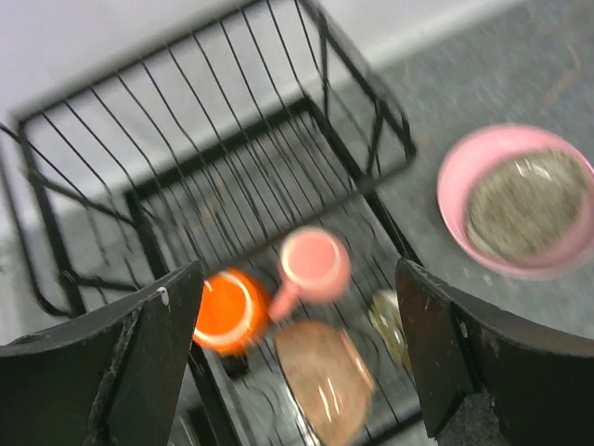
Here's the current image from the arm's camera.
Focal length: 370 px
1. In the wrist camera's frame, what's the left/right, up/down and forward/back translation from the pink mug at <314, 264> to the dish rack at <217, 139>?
left by 0.131 m, up by 0.158 m, forward by 0.162 m
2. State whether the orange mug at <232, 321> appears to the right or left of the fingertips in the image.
left
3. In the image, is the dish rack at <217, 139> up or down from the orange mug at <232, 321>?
up
